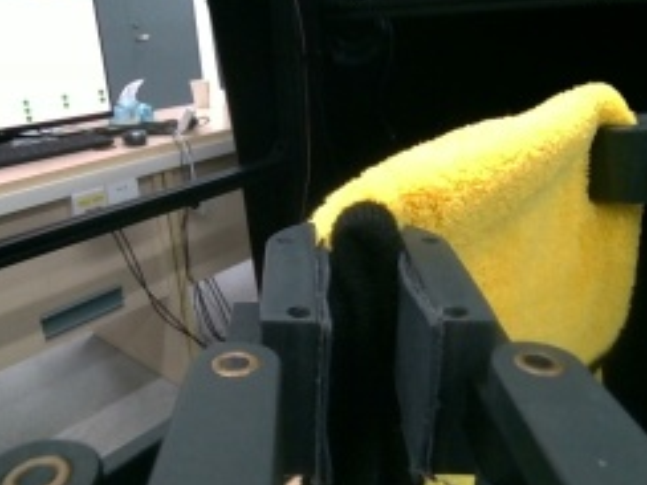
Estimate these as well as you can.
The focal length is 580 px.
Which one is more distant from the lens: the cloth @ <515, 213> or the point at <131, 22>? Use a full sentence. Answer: In this photo, of the cloth @ <515, 213> and the point at <131, 22>, the more distant one is the point at <131, 22>.
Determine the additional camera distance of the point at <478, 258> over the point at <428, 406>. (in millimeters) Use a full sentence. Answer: Subtracting the depth of the point at <428, 406> from that of the point at <478, 258> gives 60 mm.
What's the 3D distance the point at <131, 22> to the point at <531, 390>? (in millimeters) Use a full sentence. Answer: The distance of the point at <131, 22> from the point at <531, 390> is about 4946 mm.
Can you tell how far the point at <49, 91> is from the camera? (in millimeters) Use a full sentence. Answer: Along the camera's viewing axis, the point at <49, 91> is 1490 mm out.
